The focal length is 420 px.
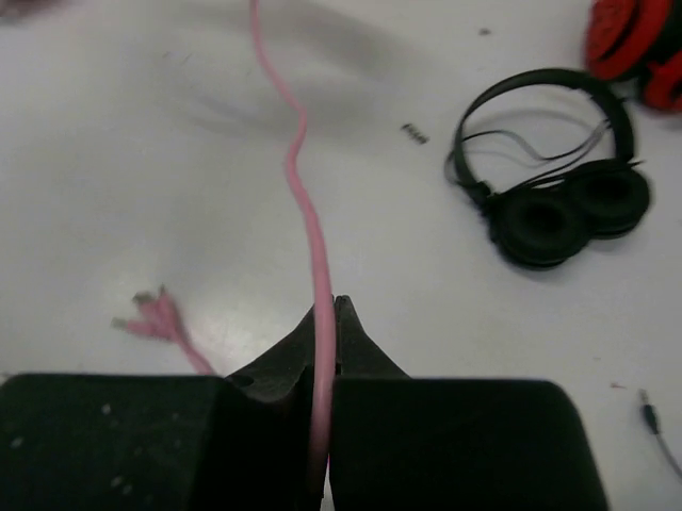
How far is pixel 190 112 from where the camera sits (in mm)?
389

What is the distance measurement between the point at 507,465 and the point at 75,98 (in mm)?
473

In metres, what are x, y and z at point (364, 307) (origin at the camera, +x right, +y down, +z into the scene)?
(0.011, 0.043, 0.329)

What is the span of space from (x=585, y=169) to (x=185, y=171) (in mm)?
344

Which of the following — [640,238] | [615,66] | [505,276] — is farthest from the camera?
[615,66]

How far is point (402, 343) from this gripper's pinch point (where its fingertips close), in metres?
0.185

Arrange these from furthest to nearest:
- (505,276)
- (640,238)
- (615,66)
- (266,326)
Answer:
(615,66) > (640,238) > (505,276) > (266,326)

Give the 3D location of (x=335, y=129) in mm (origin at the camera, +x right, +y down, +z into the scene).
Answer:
(-14, -116, 393)

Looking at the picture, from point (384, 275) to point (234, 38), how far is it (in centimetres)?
29.3

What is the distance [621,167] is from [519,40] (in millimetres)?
199

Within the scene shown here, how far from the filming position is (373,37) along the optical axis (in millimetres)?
442

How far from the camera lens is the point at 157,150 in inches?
14.60

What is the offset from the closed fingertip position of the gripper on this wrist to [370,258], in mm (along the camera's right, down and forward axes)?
(22, -14, 197)

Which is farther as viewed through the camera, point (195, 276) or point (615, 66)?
point (615, 66)

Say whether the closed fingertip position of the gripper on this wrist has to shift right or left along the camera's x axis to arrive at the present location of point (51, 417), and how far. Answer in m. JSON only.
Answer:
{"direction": "left", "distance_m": 0.017}

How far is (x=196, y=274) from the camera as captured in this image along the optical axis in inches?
12.99

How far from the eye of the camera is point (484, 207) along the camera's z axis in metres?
0.357

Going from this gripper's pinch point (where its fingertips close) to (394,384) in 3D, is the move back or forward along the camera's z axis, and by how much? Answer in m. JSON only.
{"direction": "back", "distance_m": 0.116}

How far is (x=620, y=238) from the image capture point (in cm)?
36.9

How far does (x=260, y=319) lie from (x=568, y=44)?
1.456 feet

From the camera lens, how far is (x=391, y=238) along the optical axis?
35.4 centimetres

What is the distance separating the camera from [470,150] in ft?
1.293

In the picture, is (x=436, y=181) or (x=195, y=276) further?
(x=436, y=181)

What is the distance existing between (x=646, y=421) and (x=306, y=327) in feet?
1.070

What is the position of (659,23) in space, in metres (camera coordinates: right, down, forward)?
(0.275, -0.204, 0.369)

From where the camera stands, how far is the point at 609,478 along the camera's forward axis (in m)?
0.294

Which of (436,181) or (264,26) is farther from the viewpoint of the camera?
(264,26)
